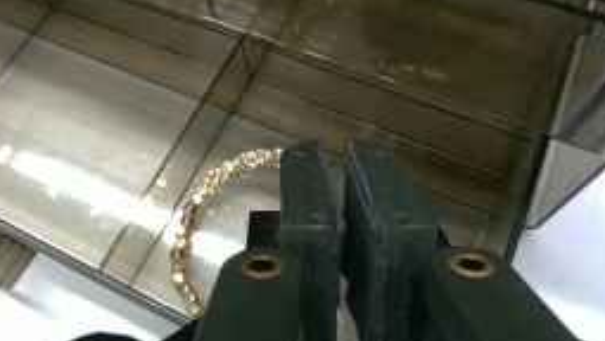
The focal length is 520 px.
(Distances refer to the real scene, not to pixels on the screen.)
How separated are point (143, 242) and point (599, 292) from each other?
110 millimetres

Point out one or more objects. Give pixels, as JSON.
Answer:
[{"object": "gold hoop earring", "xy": [195, 209]}]

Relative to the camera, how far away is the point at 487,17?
3.21 inches

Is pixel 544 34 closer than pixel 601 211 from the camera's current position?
Yes

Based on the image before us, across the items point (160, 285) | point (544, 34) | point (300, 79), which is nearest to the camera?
point (544, 34)

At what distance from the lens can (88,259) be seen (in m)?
0.13

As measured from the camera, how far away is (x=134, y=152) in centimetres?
14.2

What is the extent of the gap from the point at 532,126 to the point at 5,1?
16.5cm

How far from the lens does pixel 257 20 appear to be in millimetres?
108

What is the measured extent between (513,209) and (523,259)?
0.042 feet

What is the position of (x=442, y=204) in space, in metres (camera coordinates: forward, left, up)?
(0.130, -0.035, -0.008)

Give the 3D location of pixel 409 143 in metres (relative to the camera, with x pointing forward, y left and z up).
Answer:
(0.137, -0.028, 0.007)

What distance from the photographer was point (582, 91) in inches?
3.33

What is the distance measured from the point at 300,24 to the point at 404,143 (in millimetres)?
48

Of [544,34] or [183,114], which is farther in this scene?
[183,114]

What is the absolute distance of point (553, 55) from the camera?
0.271 feet

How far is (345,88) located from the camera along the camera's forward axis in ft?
0.47

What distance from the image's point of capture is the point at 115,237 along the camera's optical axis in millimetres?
132
